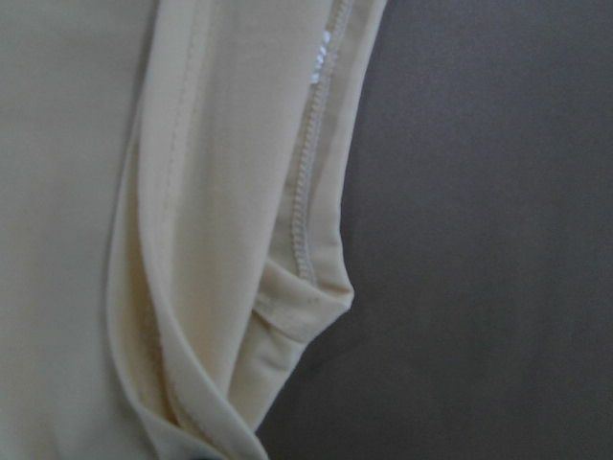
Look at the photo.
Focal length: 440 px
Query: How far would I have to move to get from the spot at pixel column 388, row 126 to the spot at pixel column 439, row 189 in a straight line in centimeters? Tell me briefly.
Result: ~2.9 centimetres
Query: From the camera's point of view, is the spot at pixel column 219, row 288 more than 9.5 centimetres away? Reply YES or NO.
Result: YES
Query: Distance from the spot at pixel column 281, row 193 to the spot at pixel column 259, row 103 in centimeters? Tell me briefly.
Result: About 2.9 centimetres, straight-line.
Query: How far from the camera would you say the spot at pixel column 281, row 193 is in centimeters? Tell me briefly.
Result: Roughly 14.3 centimetres from the viewpoint.
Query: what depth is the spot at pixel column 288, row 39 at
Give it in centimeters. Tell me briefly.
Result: Roughly 14.1 centimetres from the viewpoint.
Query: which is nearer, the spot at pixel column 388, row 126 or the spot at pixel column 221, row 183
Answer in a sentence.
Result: The nearer one is the spot at pixel column 221, row 183.
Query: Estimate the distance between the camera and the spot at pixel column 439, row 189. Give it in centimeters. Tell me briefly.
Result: Estimated at 16.0 centimetres.
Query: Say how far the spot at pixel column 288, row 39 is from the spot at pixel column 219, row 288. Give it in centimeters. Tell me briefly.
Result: Approximately 8.2 centimetres.
